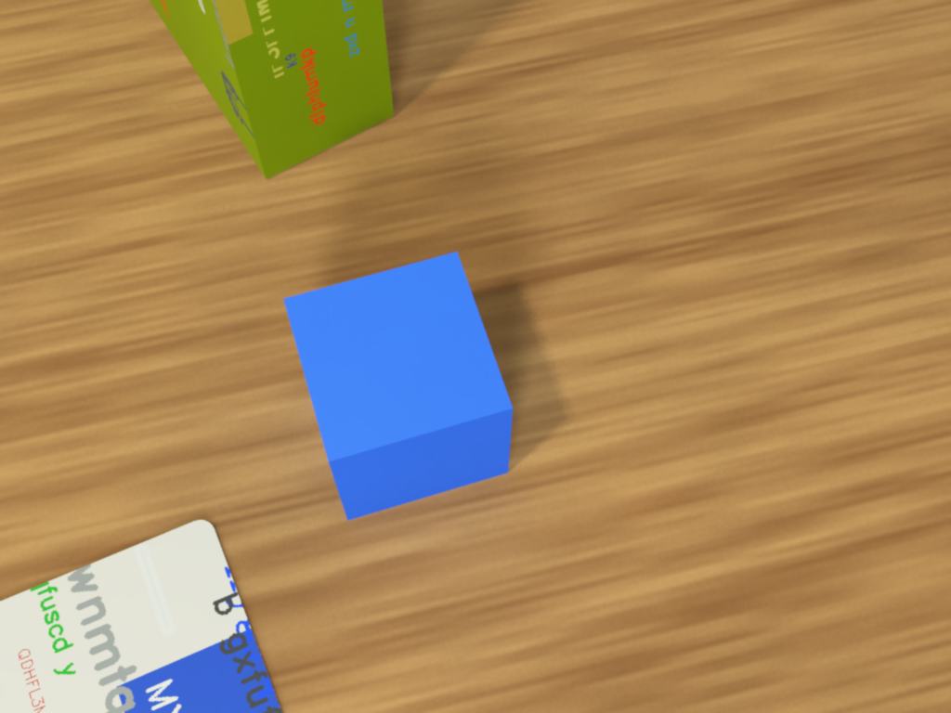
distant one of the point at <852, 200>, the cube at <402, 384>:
The point at <852, 200>
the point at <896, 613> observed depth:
24 cm
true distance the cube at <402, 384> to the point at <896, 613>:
11 cm
